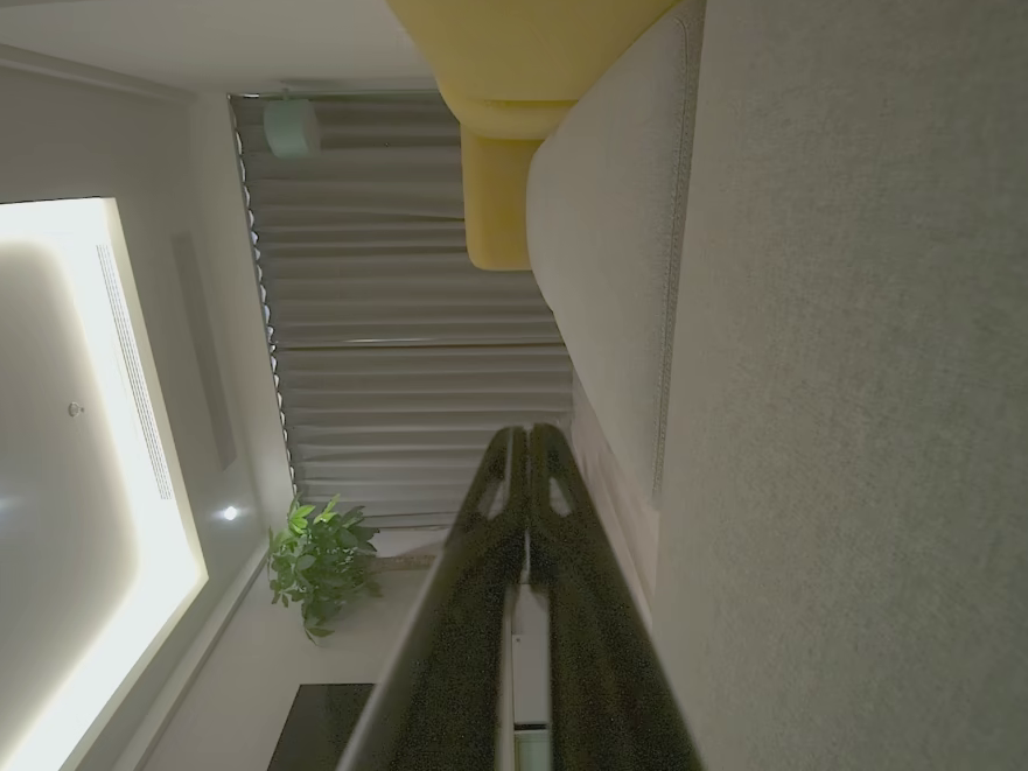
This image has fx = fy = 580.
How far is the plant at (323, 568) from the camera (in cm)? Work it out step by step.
True size ≈ 73.9 cm
Edges: (321, 512), (326, 635)
Size in pixels = sqrt((326 - 321)^2 + (635 - 512)^2) = 123 px
Distance = focal length * true size / size in pixels = 580 * 73.9 / 123 = 348.5 cm
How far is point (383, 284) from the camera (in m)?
3.752
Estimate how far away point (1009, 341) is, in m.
0.134
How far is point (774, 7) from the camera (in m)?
0.245
